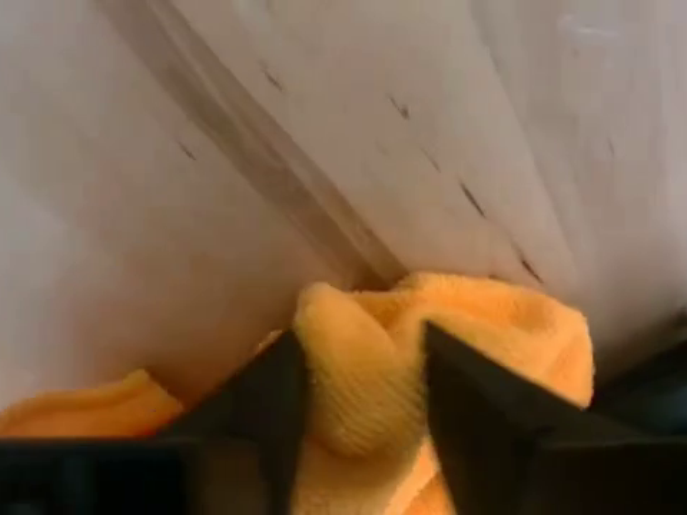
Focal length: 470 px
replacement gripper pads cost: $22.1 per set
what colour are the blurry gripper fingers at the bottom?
they're black.
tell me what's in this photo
a close-up from a gripper's camera shows its dark, blurry fingers at a crumpled orange cloth, with a pale surface with dark marks behind it.
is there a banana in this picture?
no, there's no banana in view.
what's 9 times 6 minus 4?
it's 50
In three-dimensional space, how far apart are the orange towel at (500,322) and the spot at pixel (481,148), in inches?
1.7
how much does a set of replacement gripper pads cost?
a set costs $22.1.
